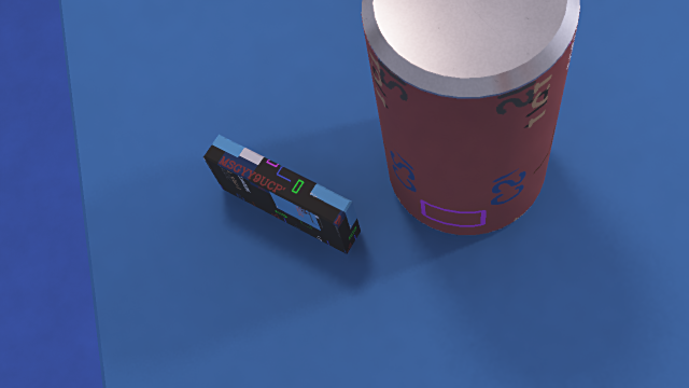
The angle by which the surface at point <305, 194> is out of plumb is 90°.
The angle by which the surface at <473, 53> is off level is 0°.
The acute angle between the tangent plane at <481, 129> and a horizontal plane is 90°.
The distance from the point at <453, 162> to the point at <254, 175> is 8.9 cm.
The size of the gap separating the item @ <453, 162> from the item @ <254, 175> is 2.0 cm.
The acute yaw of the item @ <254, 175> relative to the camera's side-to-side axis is 31°.
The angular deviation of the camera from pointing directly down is 24°.
